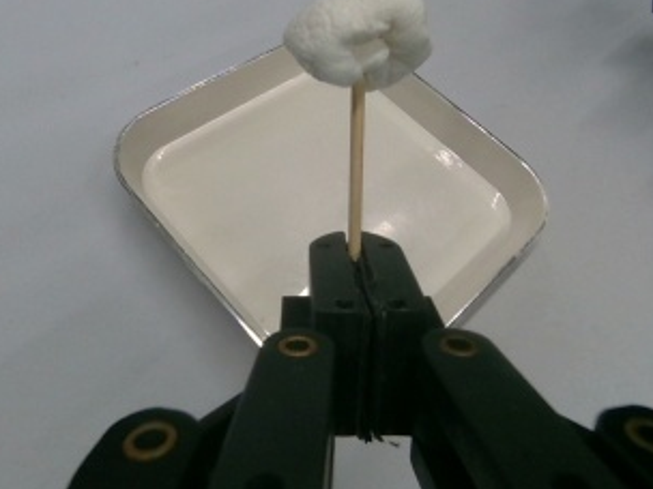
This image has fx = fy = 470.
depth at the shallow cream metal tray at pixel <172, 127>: 20.9 centimeters
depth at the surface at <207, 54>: 24.8 centimeters
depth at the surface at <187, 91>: 20.7 centimeters
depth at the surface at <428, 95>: 23.8 centimeters
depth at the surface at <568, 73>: 29.7 centimeters
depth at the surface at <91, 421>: 15.2 centimeters
